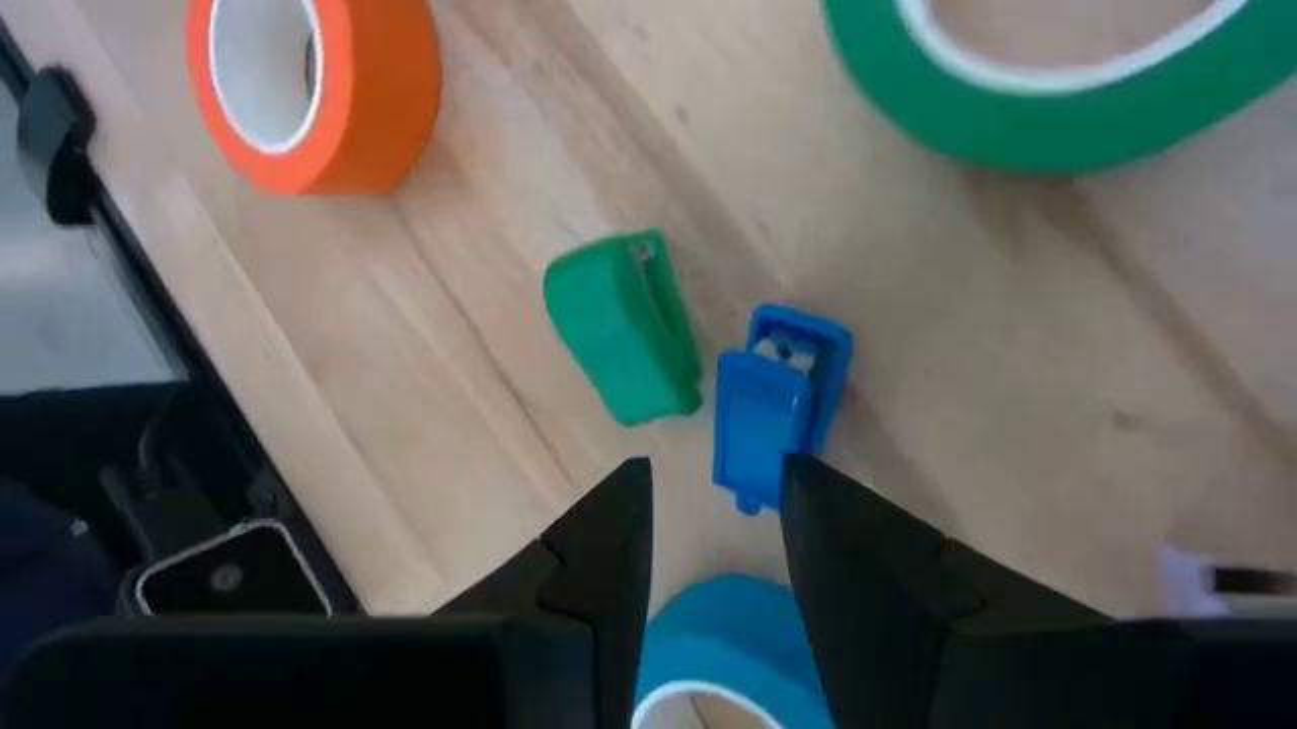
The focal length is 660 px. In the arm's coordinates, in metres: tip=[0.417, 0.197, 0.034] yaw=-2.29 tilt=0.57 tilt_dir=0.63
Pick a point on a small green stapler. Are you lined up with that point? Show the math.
Small green stapler: at (625, 355)
Spot straight below the gripper: (746, 455)
Gap right in the picture ≈ -0.024 m
Gap up in the picture ≈ 0.016 m
Picture right, in the arm's axes = (cos(yaw), sin(yaw)) = (cos(-2.29), sin(-2.29)) = (-0.659, -0.752)
Picture up, in the arm's axes = (-sin(yaw), cos(yaw)) = (0.752, -0.659)
Move = gap right * picture right + gap up * picture up = -0.024 * (-0.659, -0.752) + 0.016 * (0.752, -0.659) = (0.028, 0.008) m
Target = tip + move = (0.417, 0.197) + (0.028, 0.008) = (0.445, 0.205) m
Length of the move = sqrt(0.028^2 + 0.008^2) = 0.029 m
Lined up (within 0.02 m)? 0.029 >= 0.02, so no
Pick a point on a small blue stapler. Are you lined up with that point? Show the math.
Small blue stapler: at (775, 385)
Spot straight below the gripper: (746, 455)
Gap right in the picture ≈ 0.007 m
Gap up in the picture ≈ 0.015 m
Picture right, in the arm's axes = (cos(yaw), sin(yaw)) = (cos(-2.29), sin(-2.29)) = (-0.659, -0.752)
Picture up, in the arm's axes = (-sin(yaw), cos(yaw)) = (0.752, -0.659)
Move = gap right * picture right + gap up * picture up = 0.007 * (-0.659, -0.752) + 0.015 * (0.752, -0.659) = (0.007, -0.015) m
Target = tip + move = (0.417, 0.197) + (0.007, -0.015) = (0.424, 0.182) m
Length of the move = sqrt(0.007^2 + (-0.015)^2) = 0.017 m
Lined up (within 0.02 m)? 0.017 < 0.02, so yes
